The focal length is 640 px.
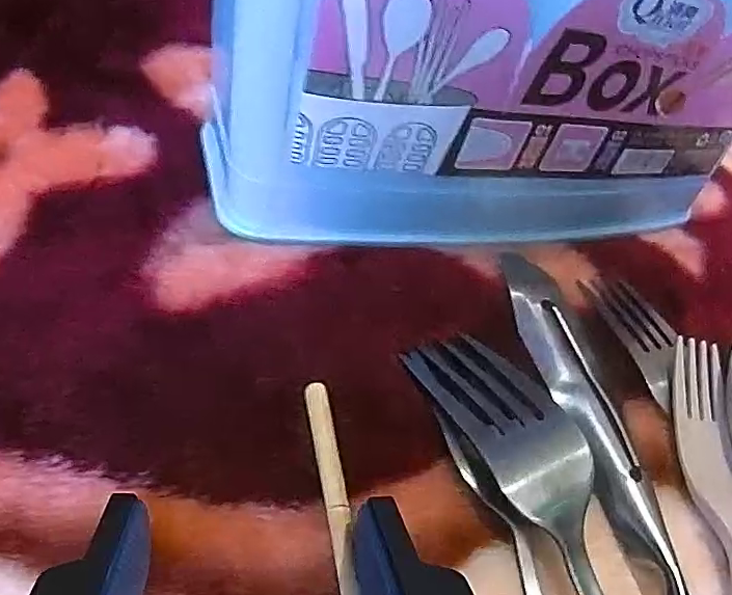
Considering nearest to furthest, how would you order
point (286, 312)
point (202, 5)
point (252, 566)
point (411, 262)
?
point (252, 566) < point (286, 312) < point (411, 262) < point (202, 5)

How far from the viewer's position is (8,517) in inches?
4.33

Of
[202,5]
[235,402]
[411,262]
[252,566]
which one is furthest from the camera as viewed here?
[202,5]

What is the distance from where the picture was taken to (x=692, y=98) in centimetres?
17.3

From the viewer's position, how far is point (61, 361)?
137 mm

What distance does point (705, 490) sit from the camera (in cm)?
14.9

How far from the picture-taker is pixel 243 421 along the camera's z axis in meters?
0.139

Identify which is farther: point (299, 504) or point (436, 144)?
point (436, 144)

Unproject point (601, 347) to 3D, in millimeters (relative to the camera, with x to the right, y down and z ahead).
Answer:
(68, 13, 175)

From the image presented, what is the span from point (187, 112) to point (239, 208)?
0.056 m

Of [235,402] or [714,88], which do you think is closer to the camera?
[235,402]

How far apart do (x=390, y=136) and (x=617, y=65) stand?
64mm

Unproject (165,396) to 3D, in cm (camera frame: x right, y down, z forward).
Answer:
(-4.5, 2.2, 13.8)

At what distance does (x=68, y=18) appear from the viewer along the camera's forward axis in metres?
0.235

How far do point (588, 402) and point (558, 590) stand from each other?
50 mm

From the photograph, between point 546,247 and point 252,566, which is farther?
point 546,247

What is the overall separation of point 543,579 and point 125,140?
0.578 feet

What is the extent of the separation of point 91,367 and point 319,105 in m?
0.081

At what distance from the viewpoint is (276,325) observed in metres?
0.158

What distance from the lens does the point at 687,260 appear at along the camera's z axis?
21.4 centimetres

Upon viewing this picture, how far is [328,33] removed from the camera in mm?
132

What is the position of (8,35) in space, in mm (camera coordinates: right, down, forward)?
(-143, -113, 222)

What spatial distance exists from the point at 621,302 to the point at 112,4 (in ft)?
0.773
